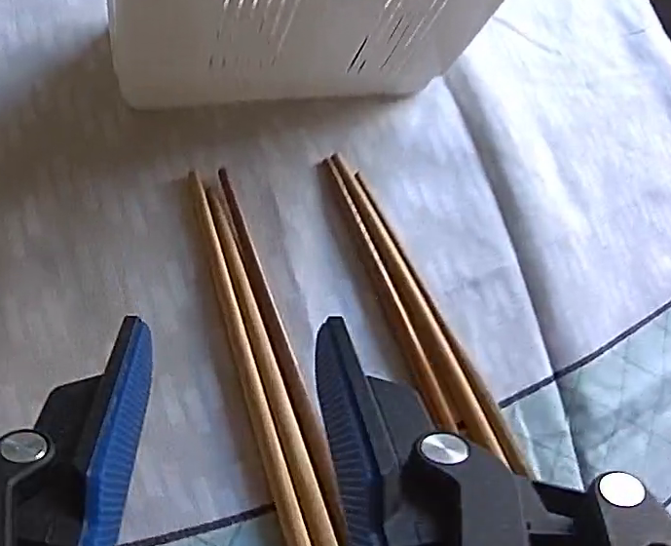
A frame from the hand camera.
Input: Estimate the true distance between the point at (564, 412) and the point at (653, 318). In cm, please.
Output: 7.8 cm.
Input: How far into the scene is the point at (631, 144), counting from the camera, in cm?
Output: 29.5 cm.
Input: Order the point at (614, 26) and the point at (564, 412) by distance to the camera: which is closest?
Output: The point at (564, 412).
